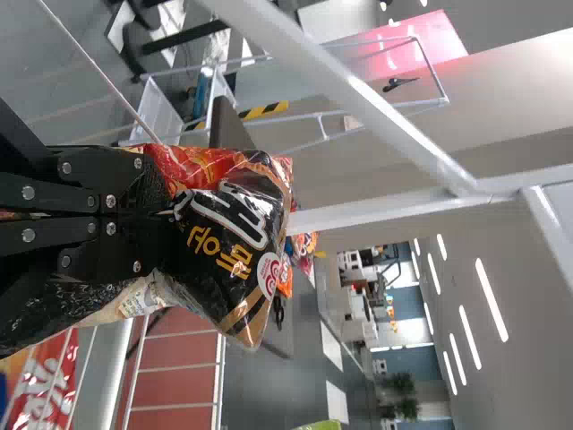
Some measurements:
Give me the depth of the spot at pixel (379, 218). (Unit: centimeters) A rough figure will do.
29 centimeters.
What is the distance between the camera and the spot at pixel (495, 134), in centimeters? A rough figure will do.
157 centimeters.
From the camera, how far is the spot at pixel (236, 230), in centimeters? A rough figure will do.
14 centimeters.
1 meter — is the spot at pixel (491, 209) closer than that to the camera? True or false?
False.
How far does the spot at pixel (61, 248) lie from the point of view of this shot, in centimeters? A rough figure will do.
11 centimeters.
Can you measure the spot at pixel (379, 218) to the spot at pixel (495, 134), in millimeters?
1576 millimeters.
